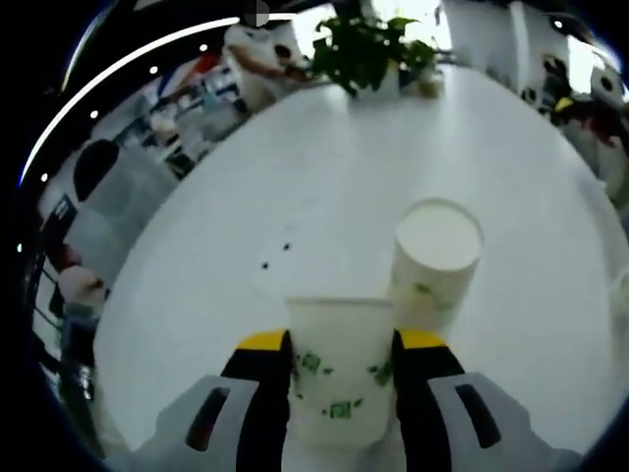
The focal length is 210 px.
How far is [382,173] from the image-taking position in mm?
289

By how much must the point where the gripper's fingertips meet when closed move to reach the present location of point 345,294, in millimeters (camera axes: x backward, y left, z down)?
(-69, -12, -1)

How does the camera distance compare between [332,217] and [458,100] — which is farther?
[458,100]

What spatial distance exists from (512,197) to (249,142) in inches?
26.90

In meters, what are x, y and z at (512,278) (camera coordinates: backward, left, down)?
(-0.149, -0.174, 0.036)

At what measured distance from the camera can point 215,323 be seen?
20.6cm

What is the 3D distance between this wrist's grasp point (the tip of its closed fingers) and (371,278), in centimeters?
8.2

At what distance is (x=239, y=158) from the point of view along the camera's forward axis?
1.632 feet

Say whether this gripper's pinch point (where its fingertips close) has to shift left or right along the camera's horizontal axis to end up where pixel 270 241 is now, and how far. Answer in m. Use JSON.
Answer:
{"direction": "left", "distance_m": 0.082}

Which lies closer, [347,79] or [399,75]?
[347,79]

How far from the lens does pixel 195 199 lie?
0.435m

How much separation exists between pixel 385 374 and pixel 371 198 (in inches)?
8.26

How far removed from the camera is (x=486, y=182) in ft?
0.754

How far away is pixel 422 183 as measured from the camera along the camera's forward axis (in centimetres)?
25.7

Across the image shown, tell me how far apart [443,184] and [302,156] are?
26.9cm

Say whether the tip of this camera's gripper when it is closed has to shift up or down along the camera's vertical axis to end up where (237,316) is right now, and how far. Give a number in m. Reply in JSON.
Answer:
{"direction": "down", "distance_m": 0.032}

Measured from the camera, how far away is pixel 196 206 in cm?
40.4

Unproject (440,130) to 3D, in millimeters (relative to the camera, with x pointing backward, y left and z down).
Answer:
(-341, -211, -225)

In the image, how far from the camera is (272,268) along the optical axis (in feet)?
0.765

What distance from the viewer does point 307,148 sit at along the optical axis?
40.4cm

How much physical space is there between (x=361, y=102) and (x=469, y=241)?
62.1 centimetres

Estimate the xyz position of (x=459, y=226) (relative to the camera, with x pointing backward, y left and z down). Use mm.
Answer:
(-109, -74, -9)

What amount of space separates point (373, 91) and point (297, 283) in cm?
57.2

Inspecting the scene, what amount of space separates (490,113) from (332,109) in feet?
1.549

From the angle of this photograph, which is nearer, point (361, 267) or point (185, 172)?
point (361, 267)

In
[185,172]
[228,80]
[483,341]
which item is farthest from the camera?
[228,80]

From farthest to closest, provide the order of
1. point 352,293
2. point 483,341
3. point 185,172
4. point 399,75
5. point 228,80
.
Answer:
point 228,80 > point 185,172 > point 399,75 > point 352,293 > point 483,341
